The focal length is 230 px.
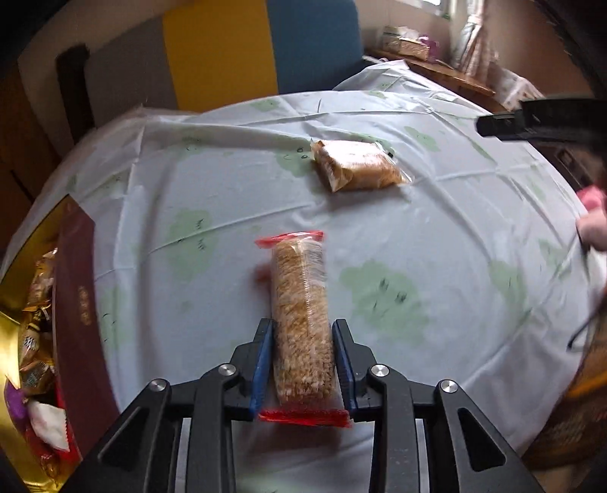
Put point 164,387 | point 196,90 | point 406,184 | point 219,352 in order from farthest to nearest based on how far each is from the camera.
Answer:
point 196,90 → point 406,184 → point 219,352 → point 164,387

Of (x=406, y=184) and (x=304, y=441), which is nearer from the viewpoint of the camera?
(x=304, y=441)

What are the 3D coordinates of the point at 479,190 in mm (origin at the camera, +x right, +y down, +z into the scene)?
(207, -87, 202)

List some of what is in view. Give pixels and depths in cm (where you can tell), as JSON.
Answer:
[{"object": "maroon-walled box", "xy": [76, 303]}, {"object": "long cereal bar", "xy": [302, 326], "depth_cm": 10.1}, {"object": "pale tablecloth", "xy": [436, 235], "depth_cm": 16.6}, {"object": "square snack pack", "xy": [357, 165], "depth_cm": 17.9}]

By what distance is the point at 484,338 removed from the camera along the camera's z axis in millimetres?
118

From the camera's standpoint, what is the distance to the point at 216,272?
15.0cm

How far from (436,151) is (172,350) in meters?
0.343

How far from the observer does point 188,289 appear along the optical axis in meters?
0.143

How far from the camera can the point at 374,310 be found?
135 mm

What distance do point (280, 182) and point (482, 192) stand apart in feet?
0.746

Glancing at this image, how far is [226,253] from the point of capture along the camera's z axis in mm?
157

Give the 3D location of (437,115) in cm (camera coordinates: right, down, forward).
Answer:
(24.9, -27.3, 30.5)

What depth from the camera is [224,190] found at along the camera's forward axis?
0.191 metres

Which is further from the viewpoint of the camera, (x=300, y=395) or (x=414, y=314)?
(x=414, y=314)

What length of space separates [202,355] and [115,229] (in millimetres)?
167

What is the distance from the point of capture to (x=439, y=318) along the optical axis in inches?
5.10

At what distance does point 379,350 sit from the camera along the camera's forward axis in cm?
12.2

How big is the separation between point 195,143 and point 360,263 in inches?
9.49
